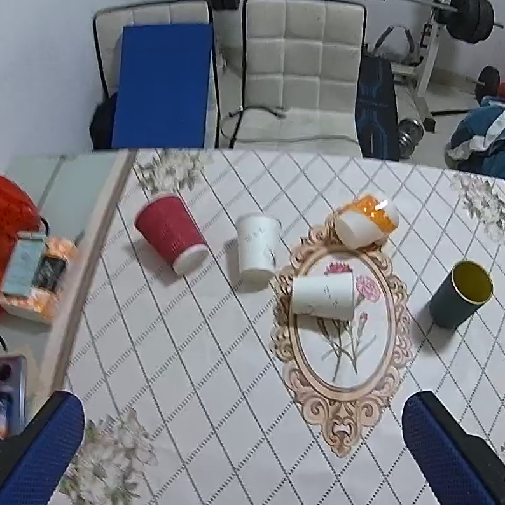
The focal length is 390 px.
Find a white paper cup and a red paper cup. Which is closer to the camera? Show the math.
White paper cup: pixel (322, 295), depth ≈ 53.8 cm
Red paper cup: pixel (170, 231), depth ≈ 59.4 cm
Compare the depths: 53.8 < 59.4
Closer to the camera: white paper cup
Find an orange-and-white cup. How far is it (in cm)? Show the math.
Location: (368, 219)
Opposite edges: (347, 203), (375, 245)
Apparent size = sqrt((375 - 347)^2 + (245 - 203)^2) = 50 px
True size ≈ 8.3 cm
Distance from the camera = focal length * true size / apparent size = 390 * 8.3 / 50 = 64.7 cm
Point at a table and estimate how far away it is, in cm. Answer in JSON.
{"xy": [213, 450], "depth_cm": 49.2}
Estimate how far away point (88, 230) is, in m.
0.682
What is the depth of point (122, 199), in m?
0.717
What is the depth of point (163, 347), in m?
0.570
